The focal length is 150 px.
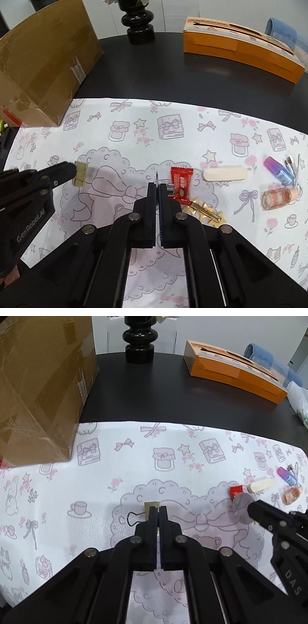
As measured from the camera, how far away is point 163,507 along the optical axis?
12.0 cm

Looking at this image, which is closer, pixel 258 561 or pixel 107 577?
pixel 107 577

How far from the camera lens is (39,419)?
11.2 cm

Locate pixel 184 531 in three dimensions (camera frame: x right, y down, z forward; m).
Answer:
(0.038, 0.076, 0.168)

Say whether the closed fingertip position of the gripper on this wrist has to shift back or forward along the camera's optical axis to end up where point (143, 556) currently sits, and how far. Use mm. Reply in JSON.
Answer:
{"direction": "back", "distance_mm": 61}

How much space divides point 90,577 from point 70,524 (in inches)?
5.44

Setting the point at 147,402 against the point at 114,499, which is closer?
the point at 114,499

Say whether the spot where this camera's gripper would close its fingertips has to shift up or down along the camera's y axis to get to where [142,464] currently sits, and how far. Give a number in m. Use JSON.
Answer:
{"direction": "up", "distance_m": 0.044}

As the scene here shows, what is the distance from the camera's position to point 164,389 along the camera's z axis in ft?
0.890

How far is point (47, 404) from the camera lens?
11.9cm

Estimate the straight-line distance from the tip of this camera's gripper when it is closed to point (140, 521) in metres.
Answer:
0.050

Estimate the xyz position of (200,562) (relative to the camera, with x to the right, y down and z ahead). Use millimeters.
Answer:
(22, 45, 59)

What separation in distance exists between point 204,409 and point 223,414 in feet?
0.137

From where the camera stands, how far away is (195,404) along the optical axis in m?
0.259

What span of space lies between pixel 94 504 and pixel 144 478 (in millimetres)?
75

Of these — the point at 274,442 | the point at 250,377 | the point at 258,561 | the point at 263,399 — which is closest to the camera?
the point at 258,561

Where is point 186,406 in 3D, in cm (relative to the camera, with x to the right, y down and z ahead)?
(6.0, -12.0, 25.4)

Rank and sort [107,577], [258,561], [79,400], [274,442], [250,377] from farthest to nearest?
1. [250,377]
2. [274,442]
3. [79,400]
4. [258,561]
5. [107,577]

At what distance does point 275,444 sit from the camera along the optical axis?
9.58 inches

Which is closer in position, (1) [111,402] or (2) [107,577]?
(2) [107,577]

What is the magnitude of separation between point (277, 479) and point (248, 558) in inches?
6.33

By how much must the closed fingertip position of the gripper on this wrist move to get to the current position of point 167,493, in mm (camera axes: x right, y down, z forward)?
(14, -7, 57)

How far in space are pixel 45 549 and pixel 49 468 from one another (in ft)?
0.411

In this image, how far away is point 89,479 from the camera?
0.186 metres

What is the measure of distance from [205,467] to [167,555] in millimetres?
161

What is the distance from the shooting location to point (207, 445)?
0.726 ft

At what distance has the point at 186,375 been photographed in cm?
30.4
